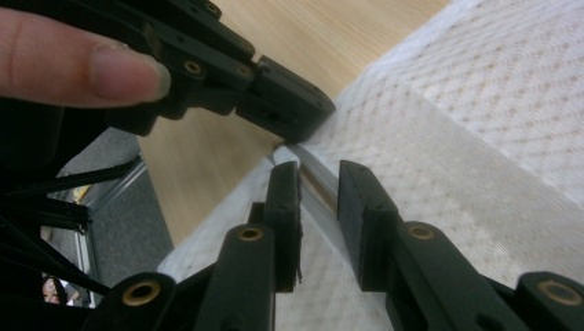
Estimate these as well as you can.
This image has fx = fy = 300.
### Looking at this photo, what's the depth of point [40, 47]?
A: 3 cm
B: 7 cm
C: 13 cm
B

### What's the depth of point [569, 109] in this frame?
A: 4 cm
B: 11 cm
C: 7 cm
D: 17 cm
B

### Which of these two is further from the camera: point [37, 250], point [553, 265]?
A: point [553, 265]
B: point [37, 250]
B

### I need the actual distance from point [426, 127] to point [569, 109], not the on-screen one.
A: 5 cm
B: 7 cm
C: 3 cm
A

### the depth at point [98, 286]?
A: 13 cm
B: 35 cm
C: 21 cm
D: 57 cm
B

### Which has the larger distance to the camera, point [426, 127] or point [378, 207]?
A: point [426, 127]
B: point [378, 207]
A

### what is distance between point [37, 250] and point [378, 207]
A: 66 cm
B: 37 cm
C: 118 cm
C

